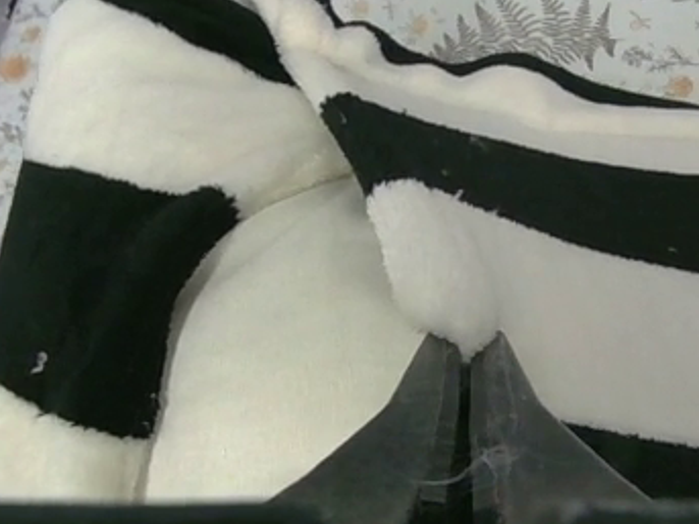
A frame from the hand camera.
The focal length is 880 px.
From the camera's viewpoint, the farther of the spot at pixel (494, 414) and the plump cream pillow at (272, 331) is the plump cream pillow at (272, 331).
Measured from the camera, the farther of the spot at pixel (439, 406) and the spot at pixel (390, 496) is the spot at pixel (439, 406).
Measured from the camera, the spot at pixel (119, 160) is 241mm away.
The distance of the spot at pixel (390, 496) from the plump cream pillow at (272, 331) is about 122mm.
The spot at pixel (231, 64) is at a depth of 257mm.
From the viewpoint of this photo, the spot at pixel (235, 215) is 227mm away.
The actual distance between the spot at pixel (494, 414) and the spot at pixel (119, 160) is close to 166mm.
The direct distance between the spot at pixel (231, 64) and the spot at pixel (235, 215) works out to 54mm.
